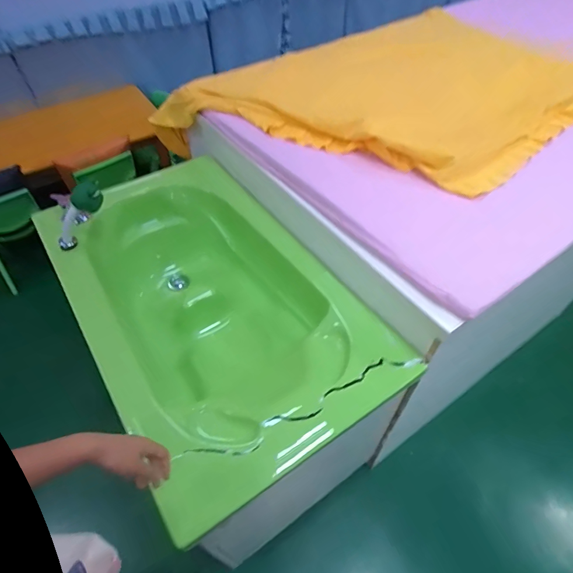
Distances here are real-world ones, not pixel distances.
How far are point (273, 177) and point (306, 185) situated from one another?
97 millimetres

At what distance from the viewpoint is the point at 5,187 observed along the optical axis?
1459 millimetres

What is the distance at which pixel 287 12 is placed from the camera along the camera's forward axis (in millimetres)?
2359

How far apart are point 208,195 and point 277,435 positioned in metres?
0.78

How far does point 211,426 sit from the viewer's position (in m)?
0.74

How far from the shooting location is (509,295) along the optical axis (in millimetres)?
1536

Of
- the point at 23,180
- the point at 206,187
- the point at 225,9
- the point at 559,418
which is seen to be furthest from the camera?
the point at 225,9

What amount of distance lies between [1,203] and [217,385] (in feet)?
3.69

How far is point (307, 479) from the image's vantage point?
3.622 ft

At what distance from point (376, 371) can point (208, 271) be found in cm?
65.3

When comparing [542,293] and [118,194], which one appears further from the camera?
[542,293]

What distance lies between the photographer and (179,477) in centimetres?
65.9

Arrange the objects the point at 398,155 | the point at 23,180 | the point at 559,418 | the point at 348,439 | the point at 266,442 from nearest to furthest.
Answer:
the point at 266,442, the point at 398,155, the point at 348,439, the point at 23,180, the point at 559,418

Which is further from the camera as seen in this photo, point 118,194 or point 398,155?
point 118,194

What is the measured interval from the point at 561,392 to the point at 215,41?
2.61 m

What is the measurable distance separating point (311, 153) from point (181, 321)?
583 millimetres

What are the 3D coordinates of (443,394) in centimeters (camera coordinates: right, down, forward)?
(63.7, 43.8, 159.8)

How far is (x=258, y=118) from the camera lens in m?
1.13

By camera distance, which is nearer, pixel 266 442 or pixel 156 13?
pixel 266 442

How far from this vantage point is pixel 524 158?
1.03 metres

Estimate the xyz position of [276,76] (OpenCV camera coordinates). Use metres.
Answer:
(-0.029, -0.626, 1.177)

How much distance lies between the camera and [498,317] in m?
1.55

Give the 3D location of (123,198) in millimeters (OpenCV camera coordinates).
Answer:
(-476, -258, 1153)
